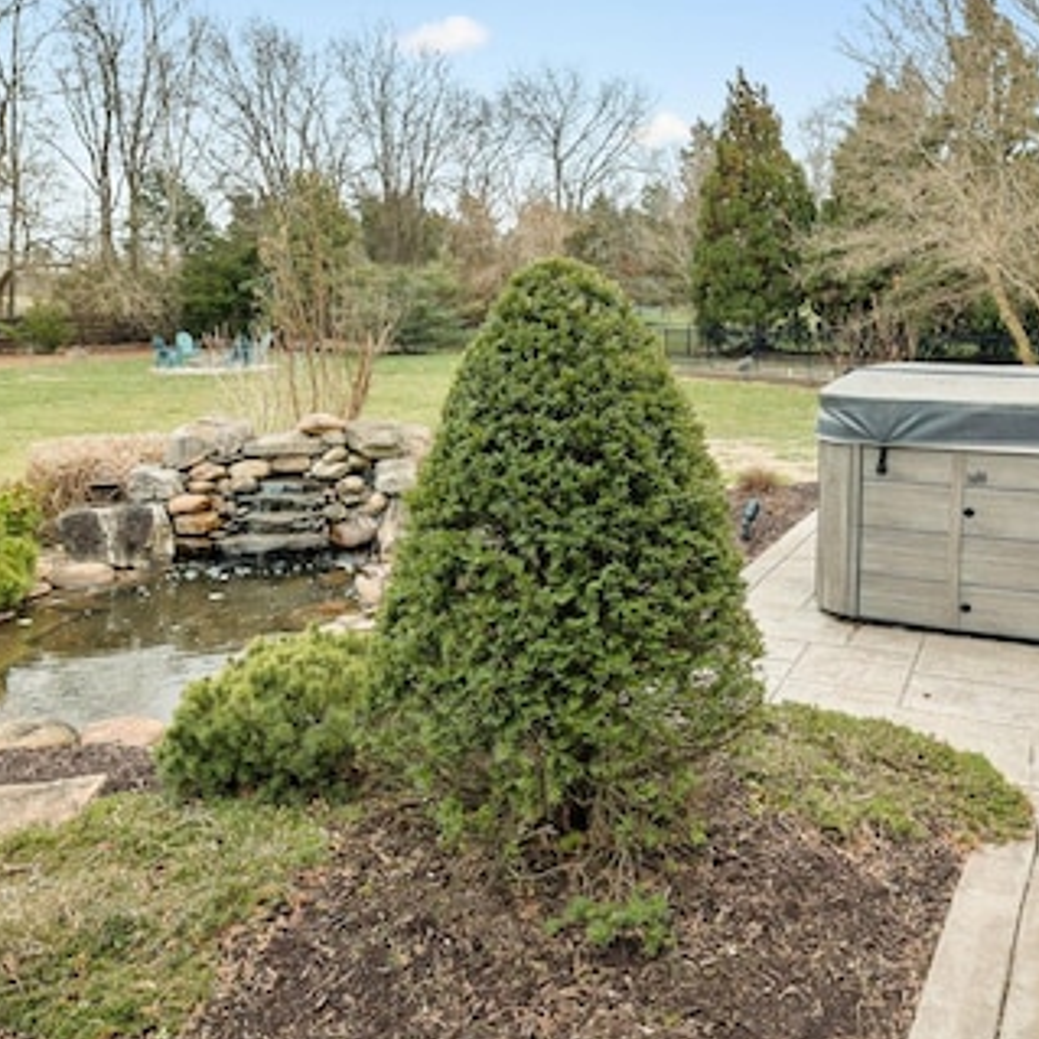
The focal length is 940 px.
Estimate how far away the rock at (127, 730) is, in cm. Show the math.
Edges: (81, 729), (164, 734)
Physical size ≈ 31.0 cm
Apparent size = √((164 - 81)² + (734 - 729)²) = 83 px
Depth = focal length × physical size / apparent size = 940 × 31.0 / 83 = 351.1 cm
